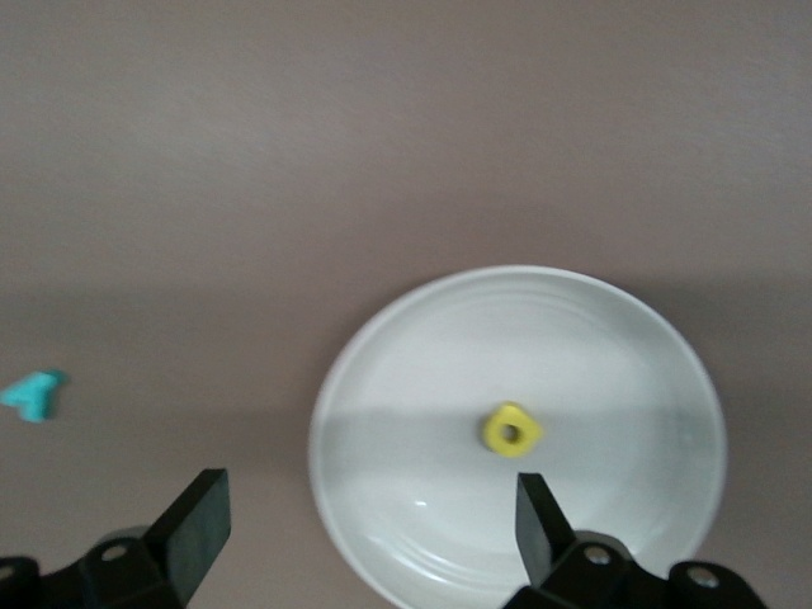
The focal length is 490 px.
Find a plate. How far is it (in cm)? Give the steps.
Position in the image: (419, 382)
Edge pixels: (310, 473), (716, 394)
Span in pixels = √((716 - 310)² + (473 - 394)²) = 414 px
Actual span ≈ 19.8 cm
Distance = focal length · actual span / span in pixels = 490 · 19.8 / 414 = 23.4 cm
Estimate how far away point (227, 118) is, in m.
0.246
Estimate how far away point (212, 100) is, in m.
0.245
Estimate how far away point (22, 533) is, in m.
0.304
